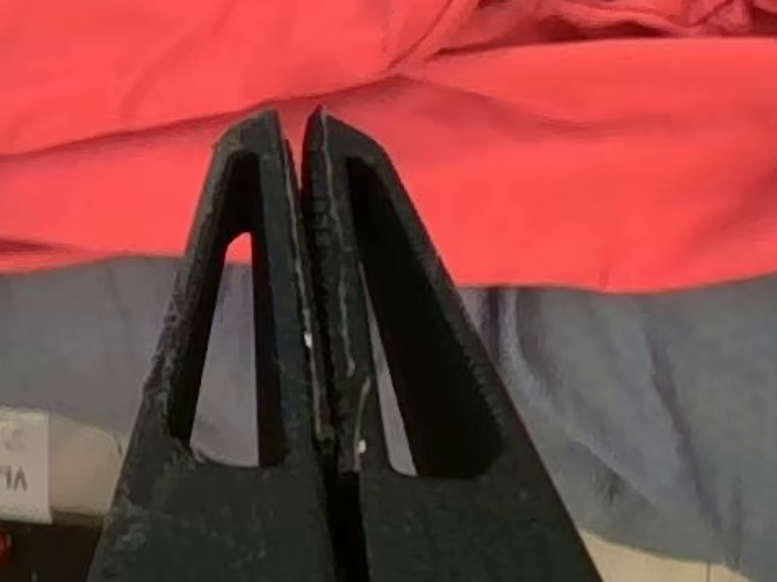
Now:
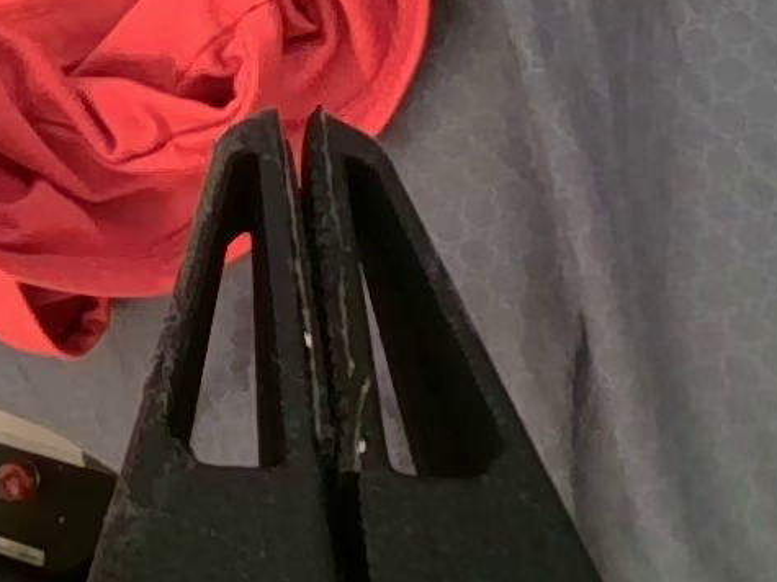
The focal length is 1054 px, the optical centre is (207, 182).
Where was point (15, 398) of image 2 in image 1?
[38, 378]
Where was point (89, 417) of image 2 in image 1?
[100, 380]
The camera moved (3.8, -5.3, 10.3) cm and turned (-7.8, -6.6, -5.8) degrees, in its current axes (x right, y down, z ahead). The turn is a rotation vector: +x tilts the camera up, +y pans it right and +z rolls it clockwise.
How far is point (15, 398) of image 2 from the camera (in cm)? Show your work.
Match in image 1: (38, 378)
Lens distortion: small
Without the rotation = (38, 378) rotated by (7.8, 6.6, 5.8) degrees = (151, 219)
Shift in y = 219 - 398 = -179 px
Pixels from centre = 219 - 182 = 37 px
Depth = (focal length · move down - pixels from centre · move ahead) / shift = (1054 · (-5.3) - 37 · 10.3) / (-179) = (-5586.2 - 381.1) / (-179) = -5967.3 / (-179) = 33.3 cm
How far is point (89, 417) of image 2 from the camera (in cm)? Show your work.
Match in image 1: (100, 380)
Lens distortion: small
Without the rotation = (100, 380) rotated by (7.8, 6.6, 5.8) degrees = (211, 228)
Shift in y = 228 - 417 = -189 px
Pixels from centre = 228 - 182 = 46 px
Depth = (focal length · move down - pixels from centre · move ahead) / shift = (1054 · (-5.3) - 46 · 10.3) / (-189) = (-5586.2 - 473.8) / (-189) = -6060 / (-189) = 32.1 cm
